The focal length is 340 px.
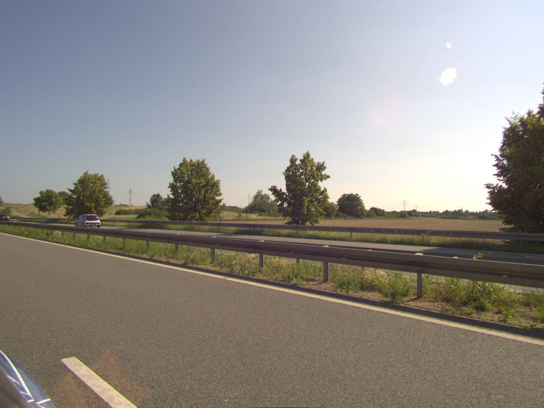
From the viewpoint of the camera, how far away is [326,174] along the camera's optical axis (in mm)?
26494

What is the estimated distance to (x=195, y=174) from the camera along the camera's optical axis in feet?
125

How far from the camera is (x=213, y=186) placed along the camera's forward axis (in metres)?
36.1

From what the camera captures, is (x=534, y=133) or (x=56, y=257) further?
(x=534, y=133)

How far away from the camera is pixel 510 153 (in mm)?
15150

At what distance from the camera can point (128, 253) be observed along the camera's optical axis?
12.0m

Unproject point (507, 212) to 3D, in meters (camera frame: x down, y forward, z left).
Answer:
(0.42, 16.06, -11.46)

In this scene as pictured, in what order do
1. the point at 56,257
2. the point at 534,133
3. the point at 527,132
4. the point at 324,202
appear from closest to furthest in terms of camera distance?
the point at 56,257 → the point at 534,133 → the point at 527,132 → the point at 324,202

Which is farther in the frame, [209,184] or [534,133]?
[209,184]

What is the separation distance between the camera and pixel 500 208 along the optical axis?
58.0 ft

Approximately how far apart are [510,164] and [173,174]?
30.0m

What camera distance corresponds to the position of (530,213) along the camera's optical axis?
51.5ft

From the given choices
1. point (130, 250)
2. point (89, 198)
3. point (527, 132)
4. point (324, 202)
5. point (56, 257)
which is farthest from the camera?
point (89, 198)

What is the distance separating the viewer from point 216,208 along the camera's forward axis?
121 ft

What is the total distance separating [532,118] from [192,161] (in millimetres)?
30100

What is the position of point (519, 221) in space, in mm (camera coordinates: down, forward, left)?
(816, 15437, -11581)

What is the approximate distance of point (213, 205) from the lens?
36780mm

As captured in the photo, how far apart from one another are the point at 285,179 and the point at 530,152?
15.4m

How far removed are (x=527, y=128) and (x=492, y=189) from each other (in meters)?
3.30

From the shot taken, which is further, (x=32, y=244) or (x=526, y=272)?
(x=32, y=244)

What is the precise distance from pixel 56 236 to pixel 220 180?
1912 cm

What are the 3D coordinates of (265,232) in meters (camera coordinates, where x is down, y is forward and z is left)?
(1.91, 23.31, 0.42)

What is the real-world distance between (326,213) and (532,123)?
1399 centimetres
